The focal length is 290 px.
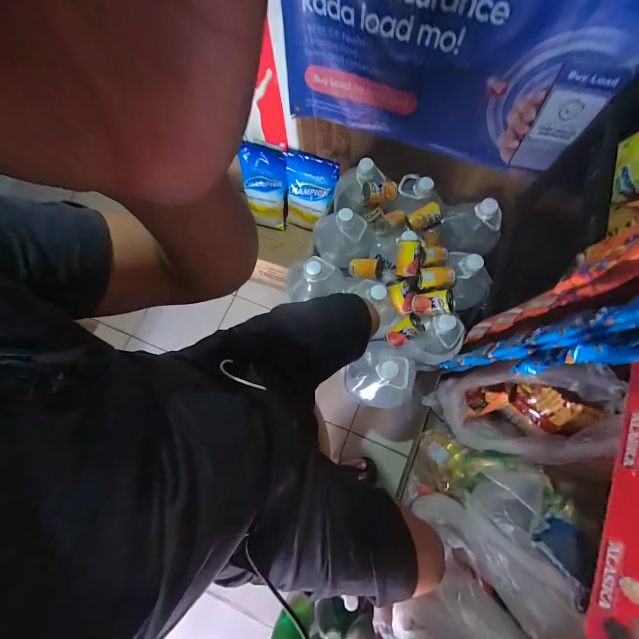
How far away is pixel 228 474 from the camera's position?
32.8 cm

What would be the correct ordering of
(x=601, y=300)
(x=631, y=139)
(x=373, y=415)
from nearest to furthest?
(x=601, y=300) < (x=631, y=139) < (x=373, y=415)

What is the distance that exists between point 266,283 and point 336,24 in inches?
29.08

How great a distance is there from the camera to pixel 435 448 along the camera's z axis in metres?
0.695

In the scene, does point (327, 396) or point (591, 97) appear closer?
point (591, 97)

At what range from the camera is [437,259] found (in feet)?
2.361

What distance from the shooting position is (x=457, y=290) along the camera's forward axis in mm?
844

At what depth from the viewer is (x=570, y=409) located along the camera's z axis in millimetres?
546

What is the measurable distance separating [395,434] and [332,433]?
0.213 m

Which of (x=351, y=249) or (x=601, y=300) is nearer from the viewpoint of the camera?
(x=601, y=300)

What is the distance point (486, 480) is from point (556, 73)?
79.1 cm

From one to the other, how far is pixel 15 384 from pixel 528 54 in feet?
2.763

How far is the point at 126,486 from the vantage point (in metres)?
0.238

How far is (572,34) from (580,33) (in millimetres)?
12

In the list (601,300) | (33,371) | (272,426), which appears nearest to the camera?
(33,371)

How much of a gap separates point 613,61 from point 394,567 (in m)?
0.900

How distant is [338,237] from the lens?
790 millimetres

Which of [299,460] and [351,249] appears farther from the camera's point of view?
[351,249]

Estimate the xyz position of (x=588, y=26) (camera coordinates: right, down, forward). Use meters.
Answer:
(0.430, -0.468, 0.463)

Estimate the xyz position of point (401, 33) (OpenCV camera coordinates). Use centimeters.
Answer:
(16.6, -57.9, 58.7)

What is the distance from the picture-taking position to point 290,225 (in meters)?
1.197

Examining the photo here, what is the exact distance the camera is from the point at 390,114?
0.722 meters

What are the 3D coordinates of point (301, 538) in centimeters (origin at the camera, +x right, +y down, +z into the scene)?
(-2.6, 31.8, 42.2)
